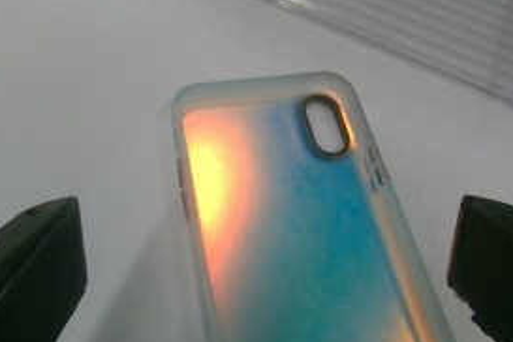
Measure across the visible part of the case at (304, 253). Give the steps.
Actual span ~ 8.1 cm
Edge pixels: (196, 273), (413, 235)
Span in pixels = sqrt((413 - 196)**2 + (273 - 235)**2) = 220 px
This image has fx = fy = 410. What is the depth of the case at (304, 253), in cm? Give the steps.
Depth = focal length * actual span / span in pixels = 410 * 8.1 / 220 = 15.1 cm
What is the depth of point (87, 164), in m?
0.152
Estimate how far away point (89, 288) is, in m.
0.131
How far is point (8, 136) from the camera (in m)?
0.154
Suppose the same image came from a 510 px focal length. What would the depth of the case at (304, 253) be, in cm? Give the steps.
Depth = focal length * actual span / span in pixels = 510 * 8.1 / 220 = 18.8 cm
